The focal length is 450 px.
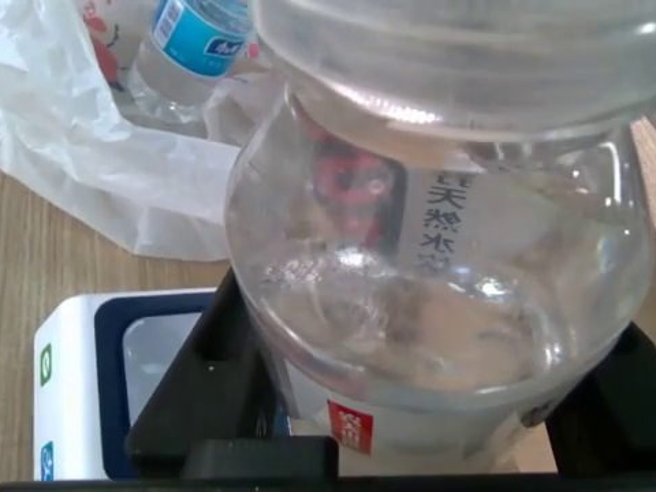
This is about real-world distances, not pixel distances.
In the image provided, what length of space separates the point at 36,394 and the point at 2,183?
0.431ft

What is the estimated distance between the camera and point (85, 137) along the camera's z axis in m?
0.240

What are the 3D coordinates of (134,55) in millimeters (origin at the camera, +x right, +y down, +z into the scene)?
(-153, -151, 357)

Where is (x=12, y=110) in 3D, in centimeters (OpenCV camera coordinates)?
(-16.9, -7.3, 24.6)

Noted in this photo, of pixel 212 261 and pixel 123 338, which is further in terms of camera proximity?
pixel 212 261

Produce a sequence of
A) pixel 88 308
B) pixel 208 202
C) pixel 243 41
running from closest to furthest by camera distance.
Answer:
pixel 88 308
pixel 208 202
pixel 243 41

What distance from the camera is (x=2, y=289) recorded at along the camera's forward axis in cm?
24.7

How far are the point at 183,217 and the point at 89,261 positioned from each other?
6.6 centimetres

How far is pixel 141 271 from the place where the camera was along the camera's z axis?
295 millimetres

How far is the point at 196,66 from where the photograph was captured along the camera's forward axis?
12.59 inches

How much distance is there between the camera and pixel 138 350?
21.4cm

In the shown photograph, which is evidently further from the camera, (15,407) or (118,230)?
(118,230)

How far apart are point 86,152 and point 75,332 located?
0.099m

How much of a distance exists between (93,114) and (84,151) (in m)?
0.023

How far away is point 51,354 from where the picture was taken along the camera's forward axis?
21.4cm

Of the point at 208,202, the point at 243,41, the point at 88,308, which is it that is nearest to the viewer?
the point at 88,308

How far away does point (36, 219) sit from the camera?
27.4cm

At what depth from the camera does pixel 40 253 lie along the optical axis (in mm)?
266

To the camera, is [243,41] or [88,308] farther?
[243,41]

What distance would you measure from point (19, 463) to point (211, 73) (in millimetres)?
263

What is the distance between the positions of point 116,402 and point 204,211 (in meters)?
0.112

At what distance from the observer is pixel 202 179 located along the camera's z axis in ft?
0.821

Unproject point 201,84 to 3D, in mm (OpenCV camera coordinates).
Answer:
(-95, -122, 337)
